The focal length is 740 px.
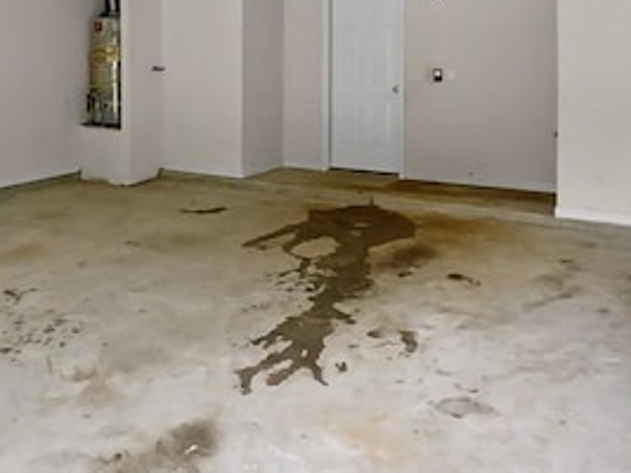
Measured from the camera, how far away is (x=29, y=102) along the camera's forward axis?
7014 millimetres

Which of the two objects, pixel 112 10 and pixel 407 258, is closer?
pixel 407 258

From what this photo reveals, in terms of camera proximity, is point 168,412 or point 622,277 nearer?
point 168,412

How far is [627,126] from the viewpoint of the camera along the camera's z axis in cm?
596

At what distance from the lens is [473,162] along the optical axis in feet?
25.3

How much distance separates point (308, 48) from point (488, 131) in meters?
2.15

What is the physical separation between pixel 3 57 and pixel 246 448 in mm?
5483

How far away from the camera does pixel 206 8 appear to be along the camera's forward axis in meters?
7.52

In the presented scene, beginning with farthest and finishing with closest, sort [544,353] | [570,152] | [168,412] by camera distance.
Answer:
[570,152], [544,353], [168,412]

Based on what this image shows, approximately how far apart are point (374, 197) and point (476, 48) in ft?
6.20

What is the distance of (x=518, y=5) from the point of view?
726 centimetres

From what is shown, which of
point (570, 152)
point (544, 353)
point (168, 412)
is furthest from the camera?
point (570, 152)

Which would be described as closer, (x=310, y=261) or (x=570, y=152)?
(x=310, y=261)

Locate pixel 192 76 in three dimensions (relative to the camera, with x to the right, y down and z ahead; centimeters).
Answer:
(-133, -170, 770)

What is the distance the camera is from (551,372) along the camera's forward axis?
3310 mm

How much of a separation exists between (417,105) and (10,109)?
4.12 m

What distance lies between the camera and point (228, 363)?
3242mm

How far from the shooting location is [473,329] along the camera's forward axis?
12.4 ft

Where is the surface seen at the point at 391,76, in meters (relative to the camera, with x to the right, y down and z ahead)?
(0.76, -1.70, 7.98)

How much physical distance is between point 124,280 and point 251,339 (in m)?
1.21

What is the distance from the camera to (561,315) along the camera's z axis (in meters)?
4.04

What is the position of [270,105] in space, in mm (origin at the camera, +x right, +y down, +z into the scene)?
(-523, -1453, 8123)

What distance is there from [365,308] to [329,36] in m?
4.87
